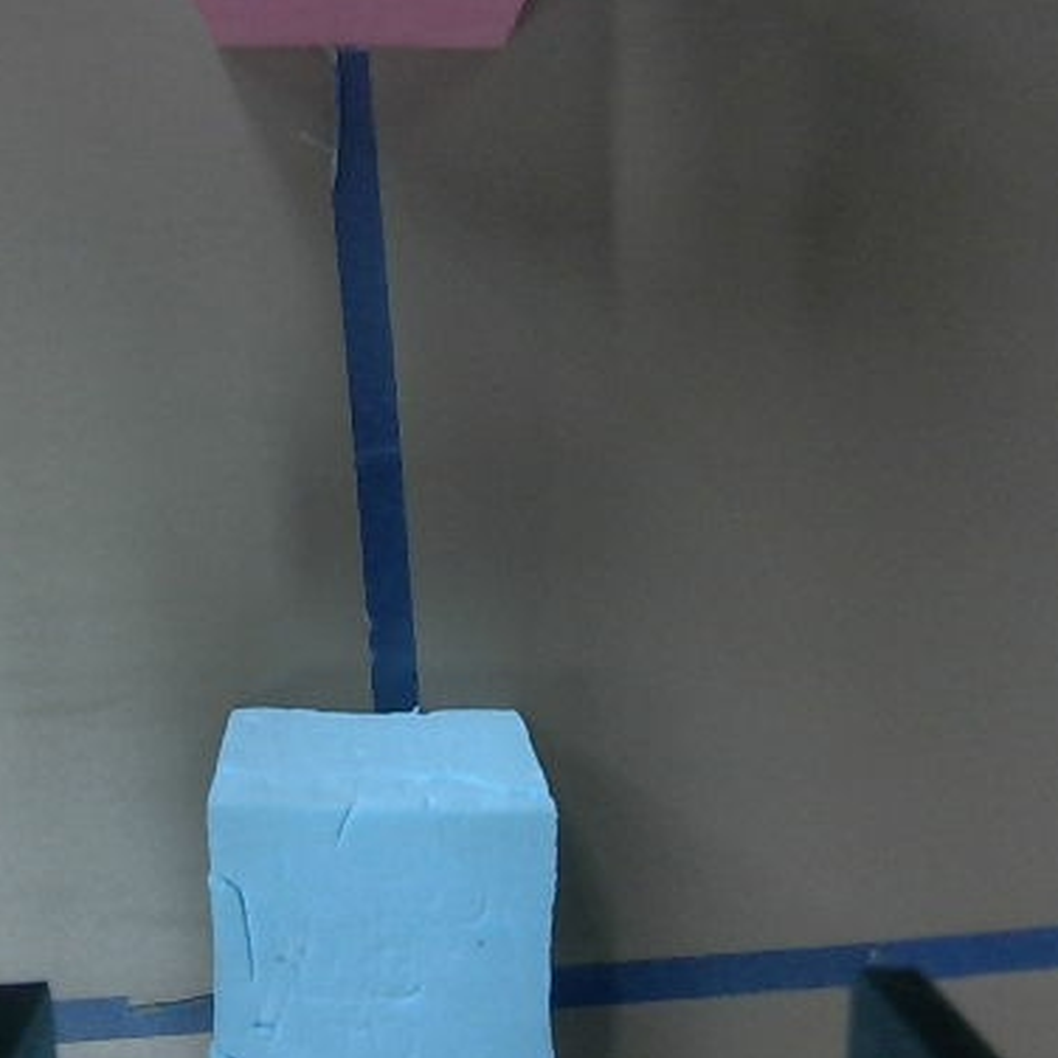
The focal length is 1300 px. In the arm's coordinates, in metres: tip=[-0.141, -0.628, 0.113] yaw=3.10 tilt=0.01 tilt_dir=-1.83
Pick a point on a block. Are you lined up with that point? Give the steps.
Block: pixel (381, 842)
Spot straight below the gripper: (417, 834)
Gap right in the picture: about -0.006 m
Gap up in the picture: about -0.001 m
Picture right, in the arm's axes = (cos(yaw), sin(yaw)) = (cos(3.10), sin(3.10)) = (-0.999, 0.042)
Picture up, in the arm's axes = (-sin(yaw), cos(yaw)) = (-0.042, -0.999)
Move = gap right * picture right + gap up * picture up = -0.006 * (-0.999, 0.042) + (-0.001) * (-0.042, -0.999) = (0.006, 0.001) m
Goal = tip + move = (-0.141, -0.628) + (0.006, 0.001) = (-0.135, -0.627) m
Length of the move = sqrt(0.006^2 + 0.001^2) = 0.006 m
Lined up (within 0.02 m)? 0.006 < 0.02, so yes
